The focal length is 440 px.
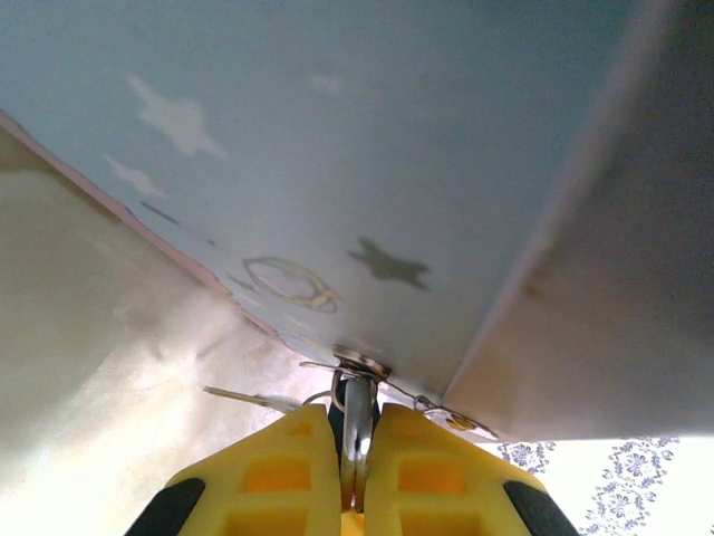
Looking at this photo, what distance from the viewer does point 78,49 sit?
0.04m

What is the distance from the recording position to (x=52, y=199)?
2.63 inches

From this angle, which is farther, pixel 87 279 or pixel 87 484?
pixel 87 484

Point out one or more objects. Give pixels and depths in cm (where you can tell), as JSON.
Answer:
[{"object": "padlock", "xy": [355, 408], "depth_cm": 7.9}, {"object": "tin", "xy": [391, 146]}]

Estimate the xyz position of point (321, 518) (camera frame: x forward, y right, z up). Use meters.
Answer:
(0.055, -0.003, -0.031)

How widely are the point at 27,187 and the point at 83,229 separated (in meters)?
0.01

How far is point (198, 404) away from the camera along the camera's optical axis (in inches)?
5.30

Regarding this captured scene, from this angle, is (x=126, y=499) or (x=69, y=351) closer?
(x=69, y=351)

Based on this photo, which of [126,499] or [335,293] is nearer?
[335,293]

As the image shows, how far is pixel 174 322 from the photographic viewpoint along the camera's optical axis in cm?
10.7

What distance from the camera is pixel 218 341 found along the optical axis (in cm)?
12.9

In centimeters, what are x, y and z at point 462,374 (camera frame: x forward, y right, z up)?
(7.2, 1.9, -1.7)

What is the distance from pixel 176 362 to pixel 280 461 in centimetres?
5.6

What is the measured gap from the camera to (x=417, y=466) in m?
0.07

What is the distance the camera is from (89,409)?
0.304 feet

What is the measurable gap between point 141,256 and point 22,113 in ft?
0.12

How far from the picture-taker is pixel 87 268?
78 millimetres

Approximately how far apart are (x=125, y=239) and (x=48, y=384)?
0.03 metres
